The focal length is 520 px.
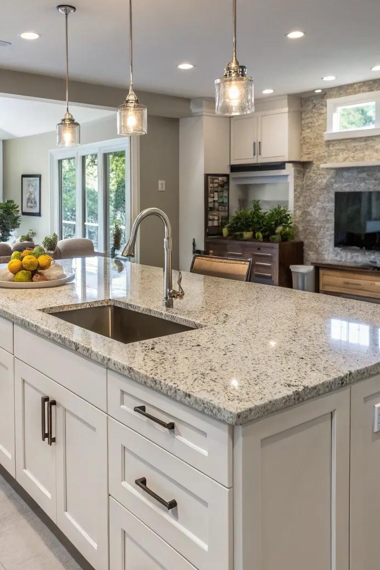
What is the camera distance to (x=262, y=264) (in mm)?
6162

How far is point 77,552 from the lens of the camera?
195 centimetres

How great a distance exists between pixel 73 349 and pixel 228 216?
5.33 m

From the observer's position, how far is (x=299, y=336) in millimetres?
1691

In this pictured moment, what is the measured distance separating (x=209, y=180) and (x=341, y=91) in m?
1.80

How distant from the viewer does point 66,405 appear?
175 cm

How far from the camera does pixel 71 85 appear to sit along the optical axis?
5.24 meters

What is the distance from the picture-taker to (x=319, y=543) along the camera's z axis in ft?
4.38

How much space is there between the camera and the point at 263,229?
632cm

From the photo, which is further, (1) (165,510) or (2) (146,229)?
(2) (146,229)

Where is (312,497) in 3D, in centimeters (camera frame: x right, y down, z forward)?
(30, 52, 130)

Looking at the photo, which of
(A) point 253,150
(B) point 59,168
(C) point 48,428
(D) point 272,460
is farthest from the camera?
(B) point 59,168

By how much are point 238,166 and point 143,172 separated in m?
1.21

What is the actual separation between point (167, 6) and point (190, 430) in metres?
2.91

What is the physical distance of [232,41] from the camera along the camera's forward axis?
401cm

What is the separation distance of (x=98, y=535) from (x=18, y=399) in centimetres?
69

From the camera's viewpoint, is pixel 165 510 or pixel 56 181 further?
pixel 56 181

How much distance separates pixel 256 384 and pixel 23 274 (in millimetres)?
1753

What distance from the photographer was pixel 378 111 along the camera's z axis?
5471 millimetres

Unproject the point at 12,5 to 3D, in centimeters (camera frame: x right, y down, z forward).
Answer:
(-111, -175, 313)

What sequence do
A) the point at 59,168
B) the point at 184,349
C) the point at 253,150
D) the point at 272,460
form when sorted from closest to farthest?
the point at 272,460 < the point at 184,349 < the point at 253,150 < the point at 59,168

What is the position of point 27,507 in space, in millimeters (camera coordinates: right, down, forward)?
(-709, 970, 2235)
